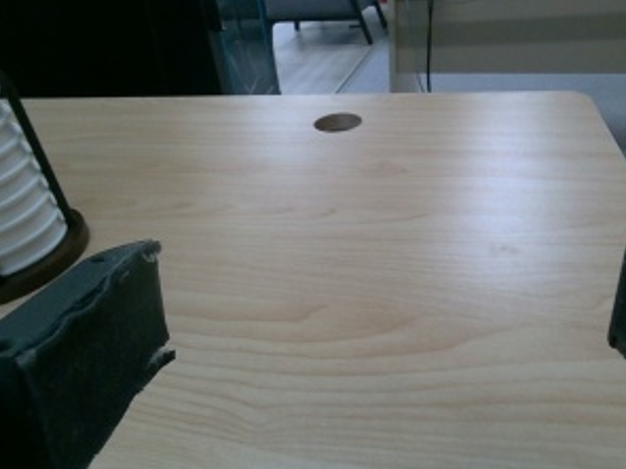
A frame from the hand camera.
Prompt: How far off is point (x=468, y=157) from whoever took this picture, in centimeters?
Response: 37.9 centimeters, roughly.

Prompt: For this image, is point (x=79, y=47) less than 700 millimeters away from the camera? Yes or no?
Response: no

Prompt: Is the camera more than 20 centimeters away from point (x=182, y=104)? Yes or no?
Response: yes

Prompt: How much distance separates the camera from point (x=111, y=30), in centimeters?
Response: Depth: 143.9 centimeters.

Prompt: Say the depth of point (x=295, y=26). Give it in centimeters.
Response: Its depth is about 390.2 centimeters.

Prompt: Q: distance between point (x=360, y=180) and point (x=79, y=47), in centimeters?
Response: About 143.4 centimeters apart.

